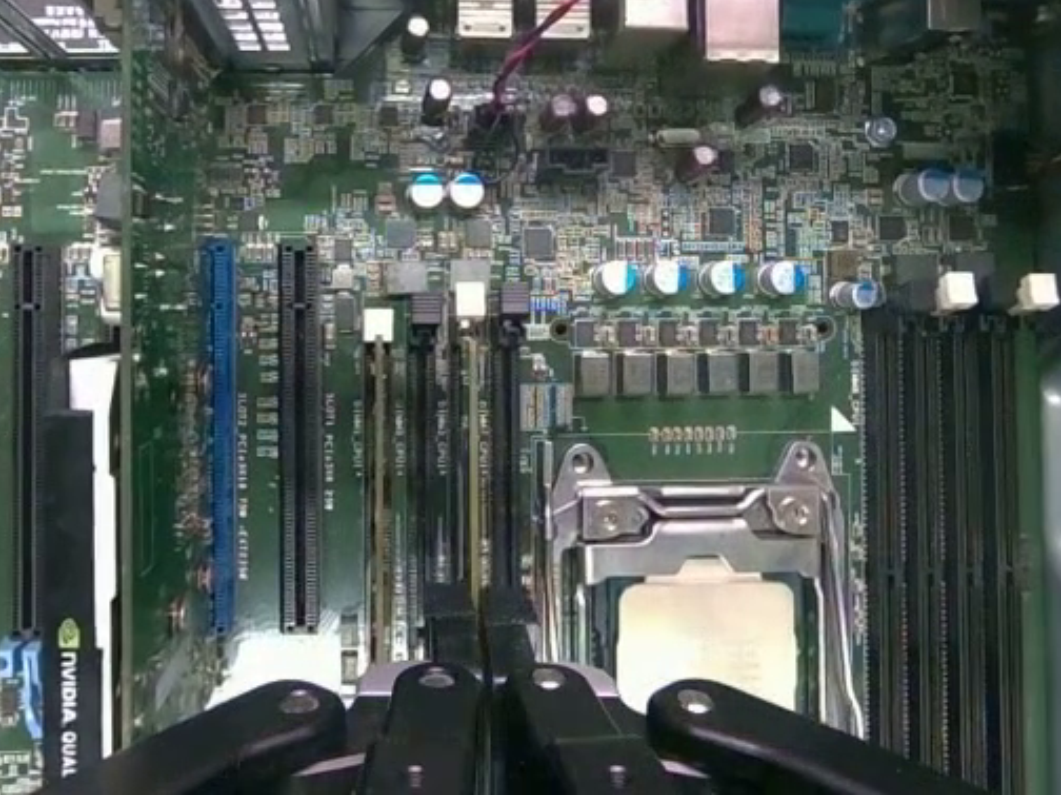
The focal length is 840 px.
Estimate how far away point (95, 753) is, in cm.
12.8
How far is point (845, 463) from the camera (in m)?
0.206
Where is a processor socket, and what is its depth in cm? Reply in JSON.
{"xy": [710, 594], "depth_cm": 19.7}
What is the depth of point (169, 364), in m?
0.149
